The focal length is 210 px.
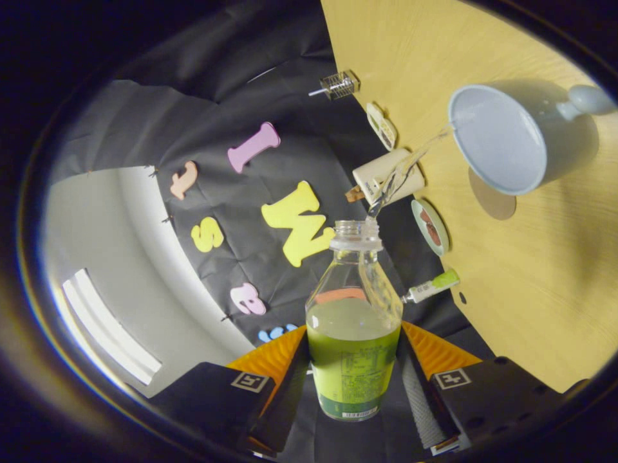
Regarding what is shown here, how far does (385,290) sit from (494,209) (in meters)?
0.307

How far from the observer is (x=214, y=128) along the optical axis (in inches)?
35.91

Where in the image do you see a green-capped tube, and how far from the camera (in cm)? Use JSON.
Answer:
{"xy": [431, 287], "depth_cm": 55.8}

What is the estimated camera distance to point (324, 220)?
34.93 inches

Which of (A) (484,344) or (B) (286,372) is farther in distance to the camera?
(A) (484,344)

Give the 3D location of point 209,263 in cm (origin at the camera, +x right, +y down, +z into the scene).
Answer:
(-65.9, 23.0, 122.2)

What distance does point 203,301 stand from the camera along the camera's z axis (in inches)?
55.56

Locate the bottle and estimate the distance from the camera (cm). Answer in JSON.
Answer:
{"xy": [354, 334], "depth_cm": 8.9}

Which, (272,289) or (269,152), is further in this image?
(272,289)

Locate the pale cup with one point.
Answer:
(504, 138)

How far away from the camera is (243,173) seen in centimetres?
94.8

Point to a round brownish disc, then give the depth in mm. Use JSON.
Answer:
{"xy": [494, 200], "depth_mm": 228}

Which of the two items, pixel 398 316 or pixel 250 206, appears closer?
pixel 398 316

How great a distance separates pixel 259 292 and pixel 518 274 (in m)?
1.179

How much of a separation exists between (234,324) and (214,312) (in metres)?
0.213

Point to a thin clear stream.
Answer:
(404, 173)

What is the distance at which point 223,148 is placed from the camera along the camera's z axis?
939 mm

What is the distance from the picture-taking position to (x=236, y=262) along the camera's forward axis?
1.132m

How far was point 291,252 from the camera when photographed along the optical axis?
0.994 m

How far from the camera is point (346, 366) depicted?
0.089 m

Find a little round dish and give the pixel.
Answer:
(430, 226)

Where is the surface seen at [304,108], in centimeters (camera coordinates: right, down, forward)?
(-5.7, -61.5, 75.7)

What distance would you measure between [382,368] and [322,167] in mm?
827
